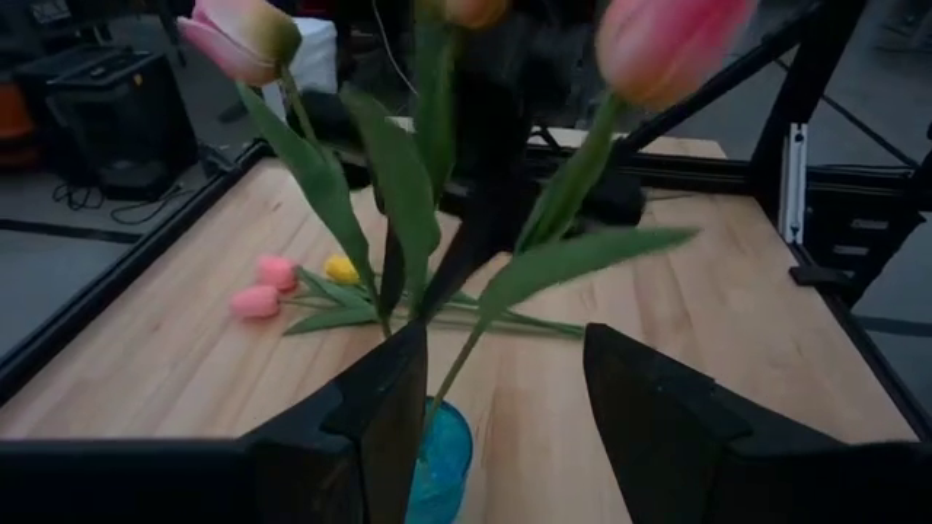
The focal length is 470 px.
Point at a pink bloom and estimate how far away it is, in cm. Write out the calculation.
Location: (254, 303)
Edge pixels: (230, 302), (278, 302)
Size in the image = 278 - 230 = 48 px
Actual size ≈ 4.4 cm
Depth = focal length * actual size / size in the image = 470 * 4.4 / 48 = 43.1 cm
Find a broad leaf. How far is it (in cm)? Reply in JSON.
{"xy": [551, 262], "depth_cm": 16.5}
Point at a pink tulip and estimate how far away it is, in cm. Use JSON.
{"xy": [241, 31], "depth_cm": 20.0}
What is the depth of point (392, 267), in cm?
23.3
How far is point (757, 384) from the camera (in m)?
0.41
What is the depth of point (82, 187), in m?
2.24
